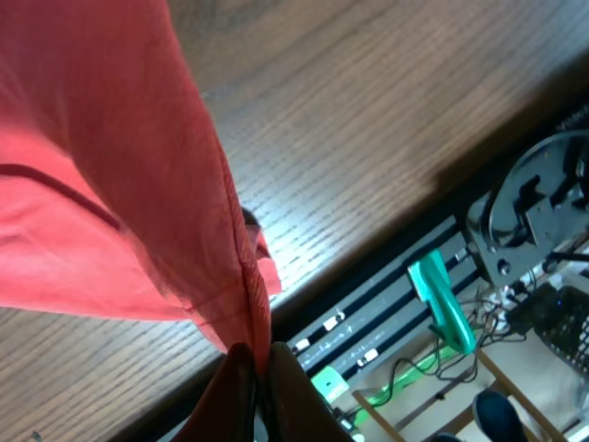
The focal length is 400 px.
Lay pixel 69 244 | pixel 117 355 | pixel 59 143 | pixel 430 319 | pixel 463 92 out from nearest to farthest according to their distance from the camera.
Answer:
pixel 59 143 < pixel 69 244 < pixel 117 355 < pixel 463 92 < pixel 430 319

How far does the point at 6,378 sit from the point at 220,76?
195 mm

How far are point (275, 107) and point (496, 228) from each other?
149mm

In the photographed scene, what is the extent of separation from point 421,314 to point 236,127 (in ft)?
0.54

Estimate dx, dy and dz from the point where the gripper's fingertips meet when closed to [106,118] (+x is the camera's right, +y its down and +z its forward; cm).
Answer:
(-6.9, -7.7, 6.4)

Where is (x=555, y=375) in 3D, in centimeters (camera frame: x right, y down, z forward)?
(116.6, 69.2, 187.9)

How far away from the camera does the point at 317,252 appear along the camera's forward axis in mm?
242

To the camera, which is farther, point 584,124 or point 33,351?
point 584,124

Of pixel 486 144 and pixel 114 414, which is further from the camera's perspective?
pixel 486 144

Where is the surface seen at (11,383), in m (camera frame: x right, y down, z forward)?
(-0.152, 0.088, 0.200)

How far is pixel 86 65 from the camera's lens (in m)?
0.16

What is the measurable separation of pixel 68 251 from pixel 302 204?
126 mm

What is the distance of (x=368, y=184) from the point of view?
0.24 metres

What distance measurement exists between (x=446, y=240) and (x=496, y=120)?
0.268 feet

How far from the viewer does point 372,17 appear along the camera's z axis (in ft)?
0.69

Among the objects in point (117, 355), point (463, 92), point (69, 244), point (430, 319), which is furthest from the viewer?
point (430, 319)

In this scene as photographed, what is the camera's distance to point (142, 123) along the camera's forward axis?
0.16 metres

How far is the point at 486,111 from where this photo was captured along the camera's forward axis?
0.25 metres

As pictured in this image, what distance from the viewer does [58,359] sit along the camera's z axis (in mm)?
206

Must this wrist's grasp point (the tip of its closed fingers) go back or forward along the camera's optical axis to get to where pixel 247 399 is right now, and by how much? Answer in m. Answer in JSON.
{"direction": "back", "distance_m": 0.027}

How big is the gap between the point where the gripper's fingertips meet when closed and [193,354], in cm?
15.5

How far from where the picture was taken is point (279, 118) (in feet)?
0.68

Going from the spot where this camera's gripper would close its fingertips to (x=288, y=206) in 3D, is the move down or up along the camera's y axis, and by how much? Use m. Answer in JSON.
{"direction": "up", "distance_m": 0.042}

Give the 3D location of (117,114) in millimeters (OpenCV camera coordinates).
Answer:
(-73, -44, 159)

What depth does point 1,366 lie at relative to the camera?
196 mm

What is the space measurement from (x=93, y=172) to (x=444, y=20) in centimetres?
19.9
